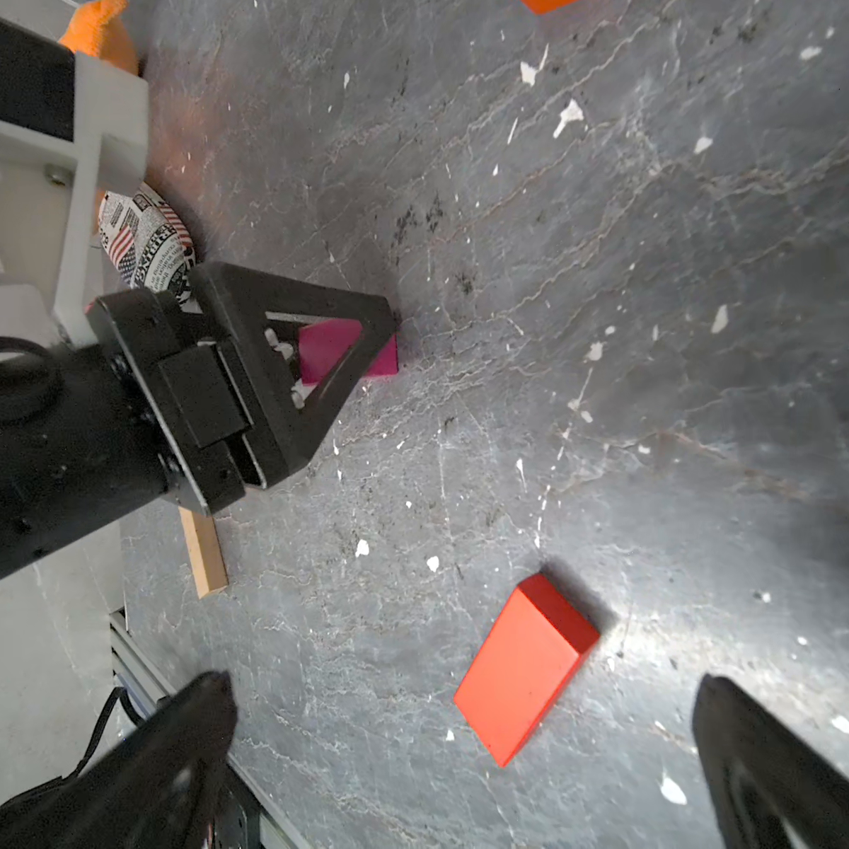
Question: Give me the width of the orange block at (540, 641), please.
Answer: 1.2 inches.

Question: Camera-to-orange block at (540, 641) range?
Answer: 6.3 inches.

